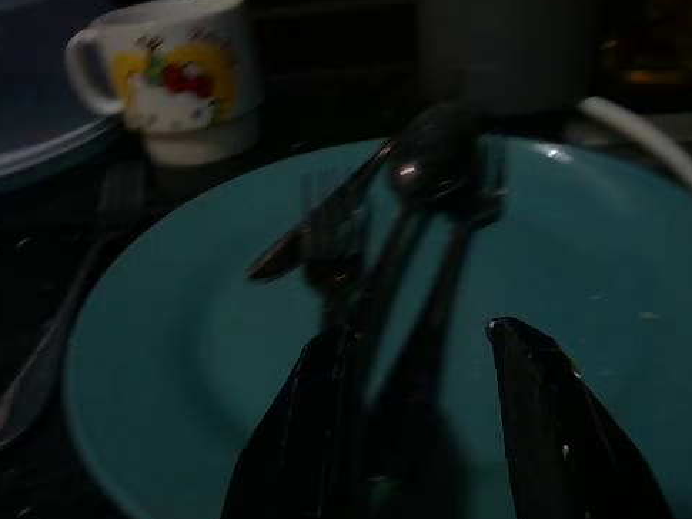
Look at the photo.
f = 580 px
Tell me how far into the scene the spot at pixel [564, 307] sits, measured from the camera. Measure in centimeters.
19.2 cm.
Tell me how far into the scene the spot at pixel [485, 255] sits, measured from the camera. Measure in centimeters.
22.1 cm.
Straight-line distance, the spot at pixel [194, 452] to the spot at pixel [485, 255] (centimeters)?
12.7 cm.
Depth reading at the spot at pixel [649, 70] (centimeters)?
37.3 cm.
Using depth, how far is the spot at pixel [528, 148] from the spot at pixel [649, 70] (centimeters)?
18.1 cm.
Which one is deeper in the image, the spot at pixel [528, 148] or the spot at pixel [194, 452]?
The spot at pixel [528, 148].
